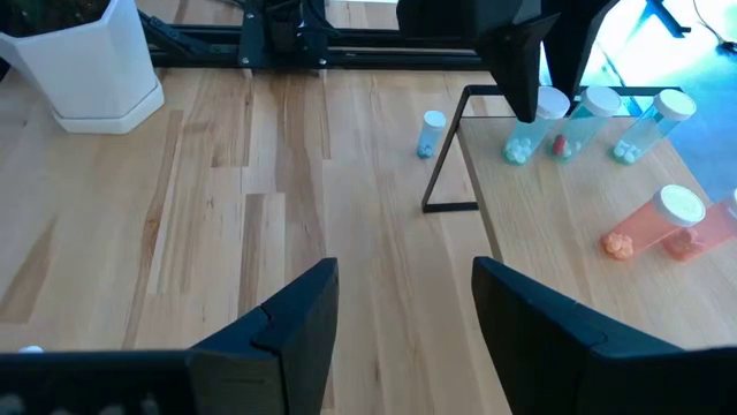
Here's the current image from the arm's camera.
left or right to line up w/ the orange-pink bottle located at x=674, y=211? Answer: My answer: right.
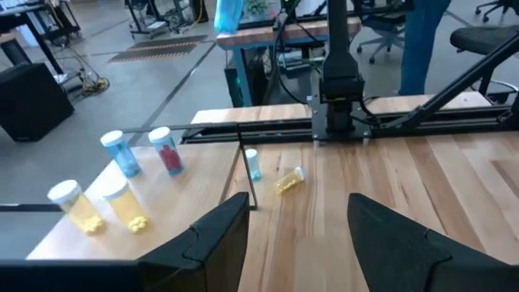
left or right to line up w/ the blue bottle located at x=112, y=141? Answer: My answer: left.
